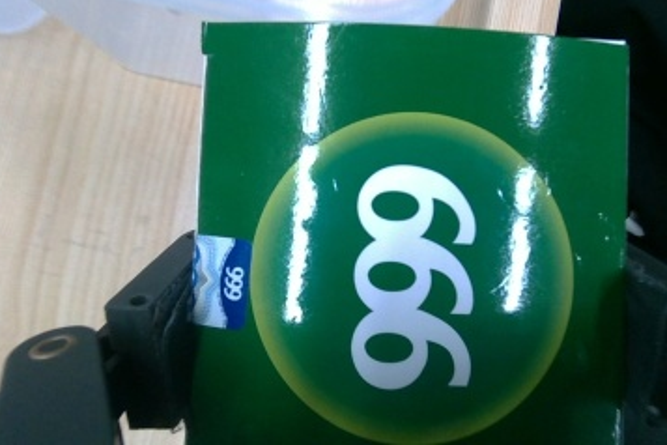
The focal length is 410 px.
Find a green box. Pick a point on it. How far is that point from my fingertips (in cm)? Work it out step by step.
Where the fingertips would meet: at (386, 244), depth ≈ 11.2 cm
Green box: at (408, 316), depth ≈ 7.1 cm
Forward = object depth - fingertip depth = 7.1 - 11.2 = -4.1 cm
Right of the fingertips ≈ 0.0 cm
Down from the fingertips ≈ 1.0 cm
Straight-line distance = √(forward² + right² + down²) = √((-4.1)² + 0.0² + 1.0²) = 4.2 cm
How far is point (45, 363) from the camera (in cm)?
5.7
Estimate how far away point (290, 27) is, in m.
0.07
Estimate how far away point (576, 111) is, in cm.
7.1
